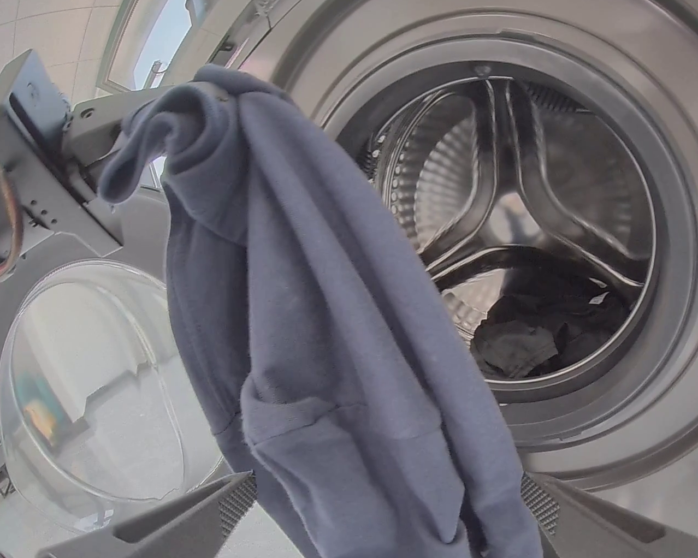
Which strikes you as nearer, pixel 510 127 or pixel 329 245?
pixel 329 245

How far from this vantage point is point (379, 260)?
9.7 centimetres

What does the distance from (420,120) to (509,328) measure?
0.371 m

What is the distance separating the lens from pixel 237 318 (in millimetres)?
134

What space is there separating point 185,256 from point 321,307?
76mm

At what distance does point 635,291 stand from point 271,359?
19.06 inches

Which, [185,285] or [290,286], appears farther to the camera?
[185,285]

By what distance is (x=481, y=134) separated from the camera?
15.55 inches

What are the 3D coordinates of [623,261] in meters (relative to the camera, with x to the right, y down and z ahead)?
(0.400, -0.045, 0.310)

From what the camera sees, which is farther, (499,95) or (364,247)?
(499,95)

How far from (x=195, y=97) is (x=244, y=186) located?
0.041 m

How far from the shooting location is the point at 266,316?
102 millimetres

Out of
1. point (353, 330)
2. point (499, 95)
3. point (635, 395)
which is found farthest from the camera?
point (499, 95)

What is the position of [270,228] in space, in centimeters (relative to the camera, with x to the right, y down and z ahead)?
(-3.0, -2.0, 10.9)

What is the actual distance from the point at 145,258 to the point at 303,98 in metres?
0.210

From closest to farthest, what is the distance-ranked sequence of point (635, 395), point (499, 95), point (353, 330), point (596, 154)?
1. point (353, 330)
2. point (635, 395)
3. point (596, 154)
4. point (499, 95)

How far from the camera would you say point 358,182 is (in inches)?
4.13

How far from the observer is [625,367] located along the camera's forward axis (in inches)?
5.39

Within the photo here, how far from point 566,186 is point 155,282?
0.524 meters

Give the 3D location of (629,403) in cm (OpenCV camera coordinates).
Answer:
(19.4, 7.8, 12.6)

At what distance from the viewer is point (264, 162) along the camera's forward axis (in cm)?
10.8

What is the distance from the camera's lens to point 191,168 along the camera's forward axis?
0.330 feet

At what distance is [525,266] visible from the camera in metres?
0.408
